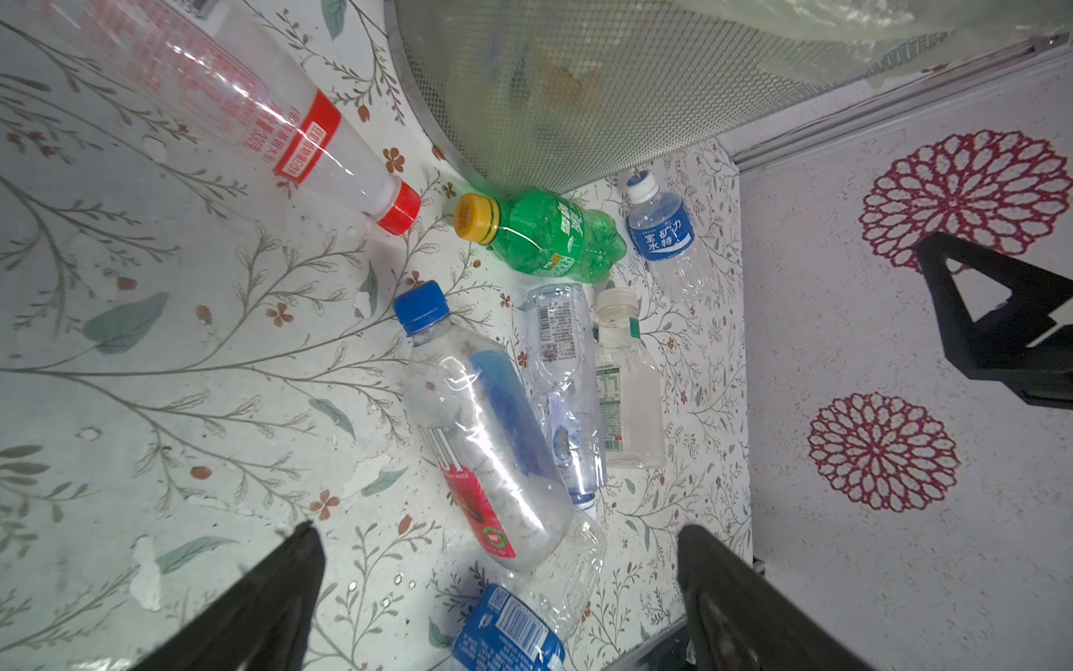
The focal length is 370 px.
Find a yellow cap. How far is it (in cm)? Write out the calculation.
Location: (478, 208)
Edges: (455, 211), (498, 225)
Apparent span = √((498 - 455)² + (225 - 211)²) = 45 px
Physical span ≈ 3.1 cm
Depth = focal length × physical span / apparent span = 370 × 3.1 / 45 = 25.5 cm
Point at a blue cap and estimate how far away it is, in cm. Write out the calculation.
Location: (422, 303)
Edges: (398, 319), (443, 296)
Apparent span = √((443 - 398)² + (319 - 296)²) = 51 px
Physical span ≈ 2.9 cm
Depth = focal length × physical span / apparent span = 370 × 2.9 / 51 = 21.0 cm
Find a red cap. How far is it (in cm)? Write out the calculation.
Location: (397, 222)
Edges: (389, 232), (414, 190)
Apparent span = √((414 - 389)² + (232 - 190)²) = 49 px
Physical span ≈ 2.8 cm
Depth = focal length × physical span / apparent span = 370 × 2.8 / 49 = 21.1 cm
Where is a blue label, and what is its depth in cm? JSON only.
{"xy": [661, 241], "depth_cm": 42.6}
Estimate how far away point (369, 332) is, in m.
0.23
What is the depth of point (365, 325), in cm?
23.5
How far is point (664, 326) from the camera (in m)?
0.48
